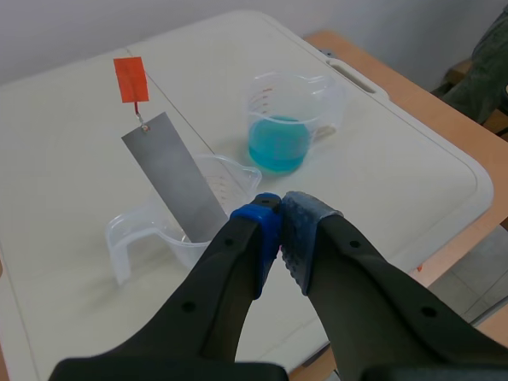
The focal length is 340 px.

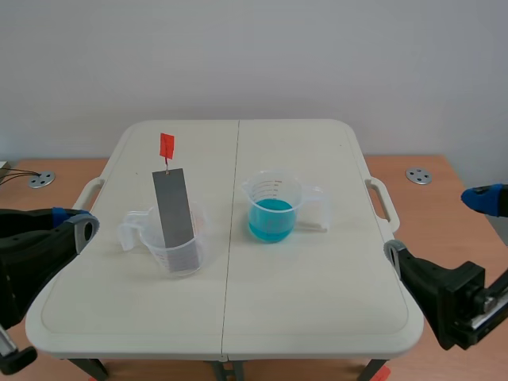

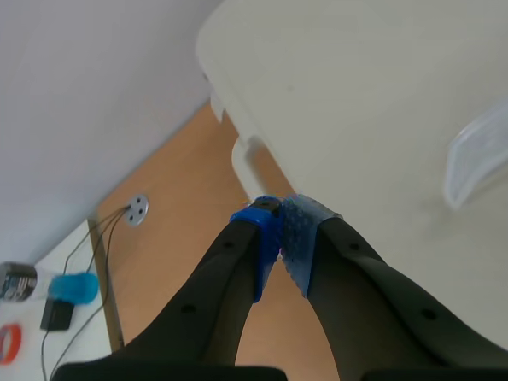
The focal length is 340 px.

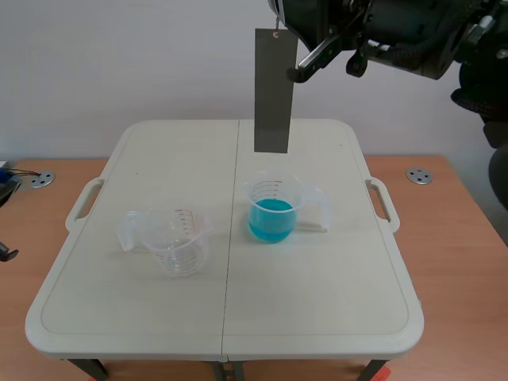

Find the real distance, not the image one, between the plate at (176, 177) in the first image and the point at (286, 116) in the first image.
19.5 cm
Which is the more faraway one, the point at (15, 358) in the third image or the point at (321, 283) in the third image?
the point at (15, 358) in the third image
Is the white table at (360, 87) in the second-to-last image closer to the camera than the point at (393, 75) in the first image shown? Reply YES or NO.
YES
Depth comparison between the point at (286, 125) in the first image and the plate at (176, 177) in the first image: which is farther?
the point at (286, 125) in the first image
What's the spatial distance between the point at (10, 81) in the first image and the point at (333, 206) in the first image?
62.9 cm
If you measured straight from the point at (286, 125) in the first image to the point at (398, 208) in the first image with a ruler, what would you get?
15.8 cm
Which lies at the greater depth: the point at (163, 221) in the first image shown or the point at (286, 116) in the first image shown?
the point at (286, 116) in the first image shown
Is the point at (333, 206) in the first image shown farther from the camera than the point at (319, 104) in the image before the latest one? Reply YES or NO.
YES
